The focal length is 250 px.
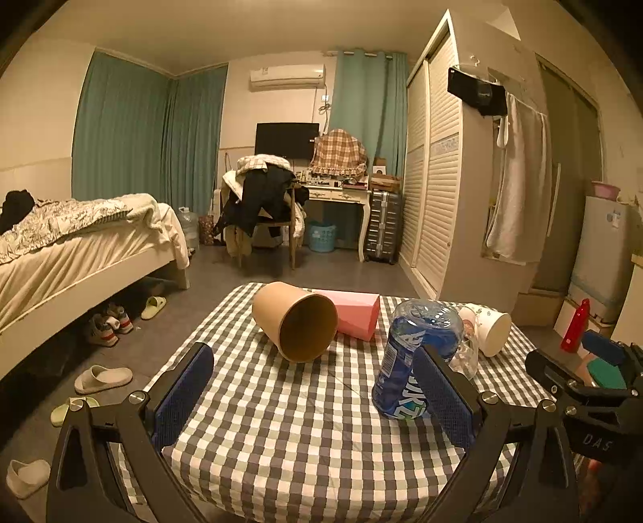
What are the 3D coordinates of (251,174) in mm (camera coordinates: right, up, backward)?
(-416, 692, -1565)

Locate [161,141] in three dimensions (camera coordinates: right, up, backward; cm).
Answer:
(-214.9, 191.4, -267.7)

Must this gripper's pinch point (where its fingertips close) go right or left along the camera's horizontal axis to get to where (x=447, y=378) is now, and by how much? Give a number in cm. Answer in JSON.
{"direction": "right", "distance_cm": 5.2}

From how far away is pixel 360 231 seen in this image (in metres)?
2.60

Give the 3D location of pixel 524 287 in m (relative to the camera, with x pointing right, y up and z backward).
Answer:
(1.408, -0.077, -1.191)

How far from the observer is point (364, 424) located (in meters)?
0.20

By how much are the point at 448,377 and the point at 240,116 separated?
10.932ft

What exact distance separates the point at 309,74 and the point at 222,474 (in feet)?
10.43

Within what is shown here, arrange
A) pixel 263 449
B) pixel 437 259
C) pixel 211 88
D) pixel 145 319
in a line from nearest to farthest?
1. pixel 263 449
2. pixel 145 319
3. pixel 437 259
4. pixel 211 88

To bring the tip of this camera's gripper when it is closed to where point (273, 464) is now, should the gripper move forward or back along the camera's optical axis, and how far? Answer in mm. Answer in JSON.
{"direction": "forward", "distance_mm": 27}

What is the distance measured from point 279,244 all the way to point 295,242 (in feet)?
2.06

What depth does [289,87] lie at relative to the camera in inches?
92.10

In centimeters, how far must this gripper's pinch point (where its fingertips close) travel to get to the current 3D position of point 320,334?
19.5

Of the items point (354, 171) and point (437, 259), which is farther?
point (354, 171)

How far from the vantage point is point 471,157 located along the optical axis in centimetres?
100.3

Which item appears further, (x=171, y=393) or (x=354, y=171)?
(x=354, y=171)

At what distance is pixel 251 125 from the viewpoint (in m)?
2.57

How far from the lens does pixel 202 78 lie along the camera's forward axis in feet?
7.82

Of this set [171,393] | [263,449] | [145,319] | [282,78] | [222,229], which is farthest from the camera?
[282,78]

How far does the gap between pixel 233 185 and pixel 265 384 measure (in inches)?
66.78

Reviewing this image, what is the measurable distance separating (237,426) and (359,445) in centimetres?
11.3

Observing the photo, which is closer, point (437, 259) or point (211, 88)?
point (437, 259)

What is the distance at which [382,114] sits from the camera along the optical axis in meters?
2.29

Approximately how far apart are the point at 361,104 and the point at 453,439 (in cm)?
303.0

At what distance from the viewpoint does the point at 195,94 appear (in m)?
2.48

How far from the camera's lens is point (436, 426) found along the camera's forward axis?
19.3 cm

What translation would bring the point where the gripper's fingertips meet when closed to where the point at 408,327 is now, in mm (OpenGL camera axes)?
(79, -8, -57)
